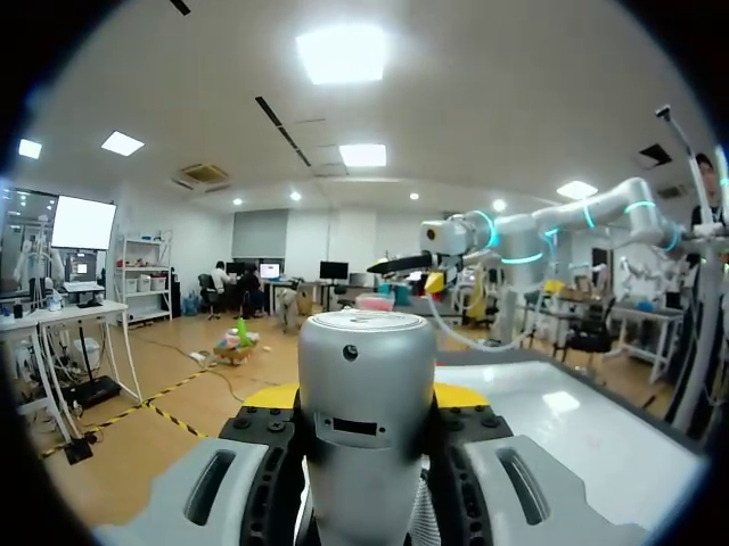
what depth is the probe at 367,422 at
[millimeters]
67 millimeters

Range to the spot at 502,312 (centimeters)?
205.0 centimeters

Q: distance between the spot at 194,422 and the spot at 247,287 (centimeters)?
361.9 centimeters

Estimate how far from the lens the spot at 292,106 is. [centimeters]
185.9 centimeters

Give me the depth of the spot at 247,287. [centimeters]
434.3 centimeters

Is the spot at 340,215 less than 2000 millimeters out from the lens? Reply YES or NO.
NO

